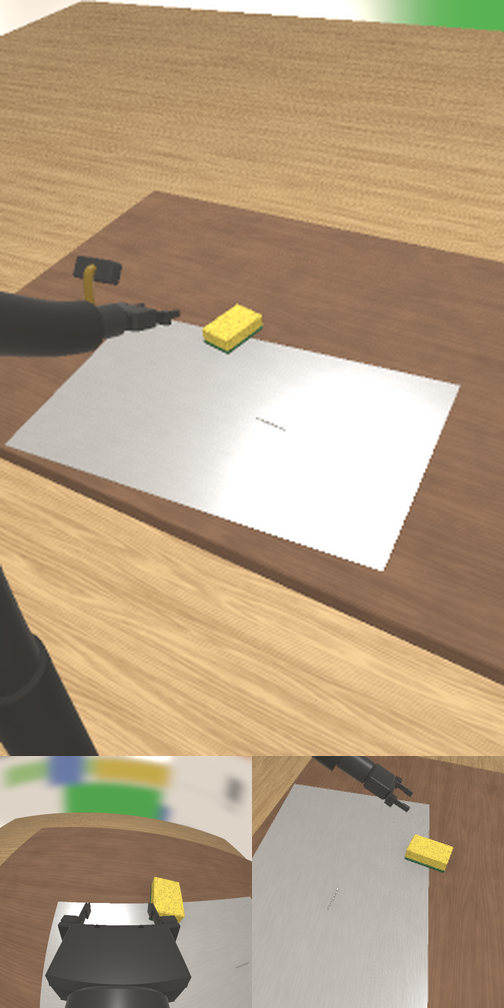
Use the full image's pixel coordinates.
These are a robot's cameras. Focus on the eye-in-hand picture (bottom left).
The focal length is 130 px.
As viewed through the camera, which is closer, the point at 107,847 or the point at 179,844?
the point at 107,847

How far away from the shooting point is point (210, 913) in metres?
0.247

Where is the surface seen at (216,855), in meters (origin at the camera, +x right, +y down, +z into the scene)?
(0.435, -0.125, 0.511)

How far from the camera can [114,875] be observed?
0.297 meters

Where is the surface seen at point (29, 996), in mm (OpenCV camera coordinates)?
(-124, 155, 90)

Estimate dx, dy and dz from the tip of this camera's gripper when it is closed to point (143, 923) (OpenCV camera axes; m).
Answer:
(0.038, 0.041, 0.063)

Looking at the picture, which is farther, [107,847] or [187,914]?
[107,847]

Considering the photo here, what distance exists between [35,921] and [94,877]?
0.153 m

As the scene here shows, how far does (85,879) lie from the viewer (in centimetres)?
27.5

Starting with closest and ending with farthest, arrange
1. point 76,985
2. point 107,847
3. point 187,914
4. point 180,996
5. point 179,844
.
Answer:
point 76,985
point 180,996
point 187,914
point 107,847
point 179,844

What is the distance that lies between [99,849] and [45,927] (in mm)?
272

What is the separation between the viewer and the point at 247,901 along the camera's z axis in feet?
0.985

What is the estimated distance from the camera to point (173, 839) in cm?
53.9

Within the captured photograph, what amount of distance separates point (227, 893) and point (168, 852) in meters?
0.236

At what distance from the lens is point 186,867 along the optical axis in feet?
1.214

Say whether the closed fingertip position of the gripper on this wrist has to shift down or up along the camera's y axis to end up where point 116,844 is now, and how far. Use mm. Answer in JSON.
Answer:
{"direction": "up", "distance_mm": 155}

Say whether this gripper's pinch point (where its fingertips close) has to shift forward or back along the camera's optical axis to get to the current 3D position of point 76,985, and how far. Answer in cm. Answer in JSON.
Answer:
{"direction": "back", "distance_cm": 10.5}

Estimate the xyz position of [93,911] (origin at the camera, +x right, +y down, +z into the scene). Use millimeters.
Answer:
(-56, 51, 216)

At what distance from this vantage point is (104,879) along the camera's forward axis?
283 mm

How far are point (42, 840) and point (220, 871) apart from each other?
672 millimetres

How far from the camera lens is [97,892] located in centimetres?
25.2

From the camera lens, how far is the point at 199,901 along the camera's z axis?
0.895 ft

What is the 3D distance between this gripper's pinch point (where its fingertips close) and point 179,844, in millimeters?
463

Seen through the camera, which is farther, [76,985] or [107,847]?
[107,847]

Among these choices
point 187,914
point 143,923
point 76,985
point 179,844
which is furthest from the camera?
point 179,844

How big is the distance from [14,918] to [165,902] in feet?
0.903

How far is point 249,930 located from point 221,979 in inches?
7.13
